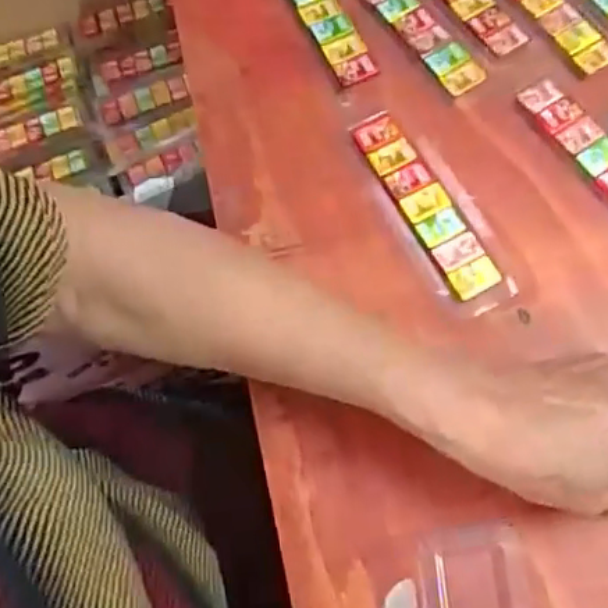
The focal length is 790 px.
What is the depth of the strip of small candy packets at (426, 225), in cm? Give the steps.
Edges: (371, 115), (494, 308)
Real size ≈ 12.7 cm
Apparent size = √((494 - 371)² + (308 - 115)²) = 229 px
Distance = focal length · real size / apparent size = 790 · 12.7 / 229 = 43.8 cm
